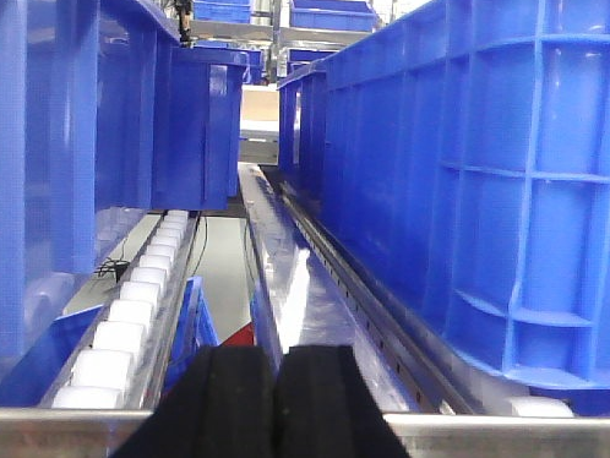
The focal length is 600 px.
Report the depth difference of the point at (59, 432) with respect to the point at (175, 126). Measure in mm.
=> -492
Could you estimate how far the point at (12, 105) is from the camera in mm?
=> 204
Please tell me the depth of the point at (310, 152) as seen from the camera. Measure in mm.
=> 704
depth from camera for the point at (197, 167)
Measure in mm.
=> 683
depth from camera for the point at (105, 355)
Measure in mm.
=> 276
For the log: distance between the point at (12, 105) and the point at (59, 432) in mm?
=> 111
